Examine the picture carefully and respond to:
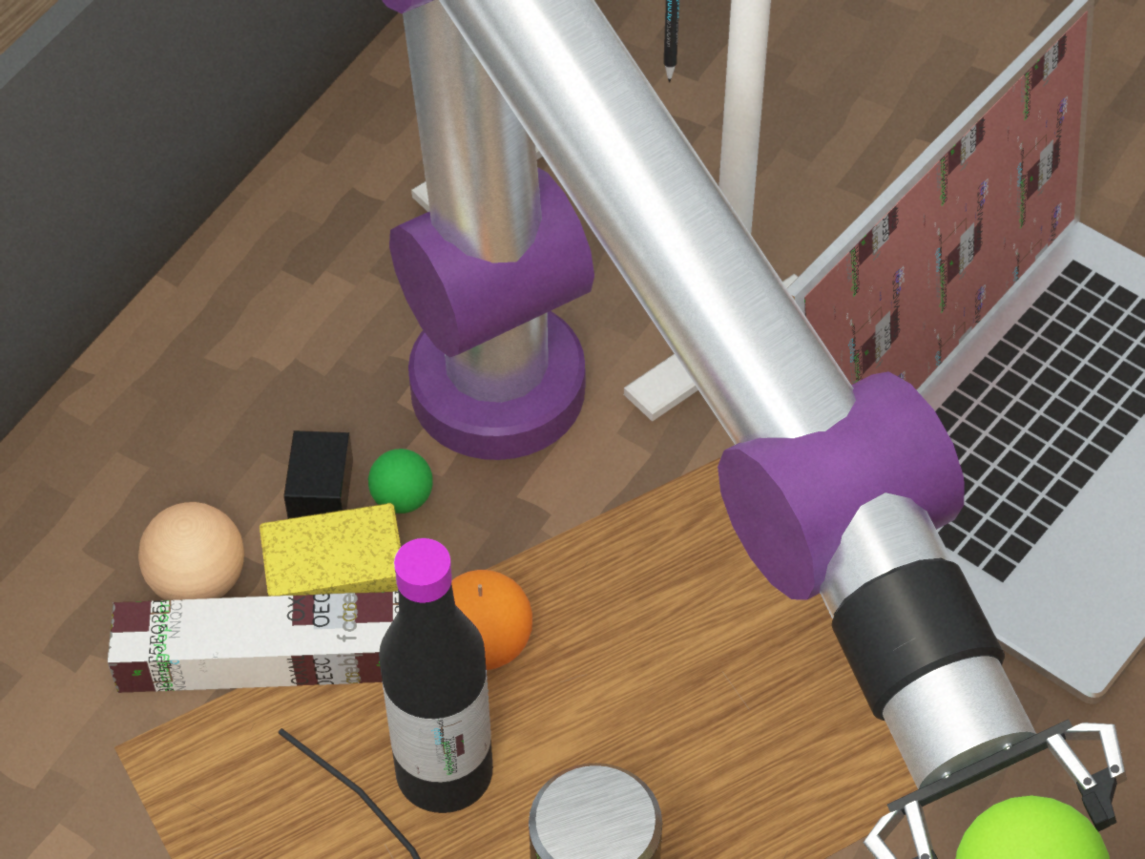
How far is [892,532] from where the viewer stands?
1.192m

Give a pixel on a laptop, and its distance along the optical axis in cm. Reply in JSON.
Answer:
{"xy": [1015, 358], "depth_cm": 157.7}

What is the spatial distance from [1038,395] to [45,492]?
0.675m

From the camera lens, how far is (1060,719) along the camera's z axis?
4.660 feet

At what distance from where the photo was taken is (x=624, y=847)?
124.8cm

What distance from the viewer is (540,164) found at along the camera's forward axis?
67.14 inches

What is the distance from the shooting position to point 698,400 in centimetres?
157.2

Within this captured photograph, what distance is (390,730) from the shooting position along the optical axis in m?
1.338

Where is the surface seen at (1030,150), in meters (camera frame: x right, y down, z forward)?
(0.308, -0.187, 1.529)

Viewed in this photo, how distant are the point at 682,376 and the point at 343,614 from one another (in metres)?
0.304

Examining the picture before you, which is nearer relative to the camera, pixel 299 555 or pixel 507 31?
pixel 507 31

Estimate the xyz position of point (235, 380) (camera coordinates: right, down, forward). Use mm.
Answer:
(-234, -34, 1585)

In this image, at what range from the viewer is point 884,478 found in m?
1.202

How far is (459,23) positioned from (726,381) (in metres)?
0.245

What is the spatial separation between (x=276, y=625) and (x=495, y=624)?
13.8cm

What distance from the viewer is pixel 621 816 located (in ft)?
4.132

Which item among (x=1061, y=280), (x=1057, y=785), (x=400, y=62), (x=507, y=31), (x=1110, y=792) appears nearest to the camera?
(x=1110, y=792)

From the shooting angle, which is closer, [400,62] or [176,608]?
[176,608]
